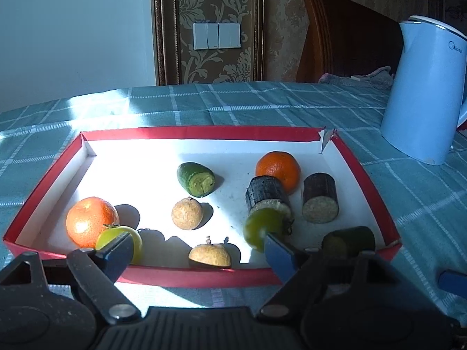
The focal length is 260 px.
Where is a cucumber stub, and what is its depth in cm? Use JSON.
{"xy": [195, 178], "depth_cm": 23.4}
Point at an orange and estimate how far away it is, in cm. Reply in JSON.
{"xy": [86, 217], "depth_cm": 18.2}
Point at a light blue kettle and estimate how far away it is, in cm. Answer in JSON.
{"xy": [418, 110], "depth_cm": 28.7}
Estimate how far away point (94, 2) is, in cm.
60.3
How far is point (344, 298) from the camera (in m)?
0.058
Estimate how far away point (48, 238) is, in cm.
20.2
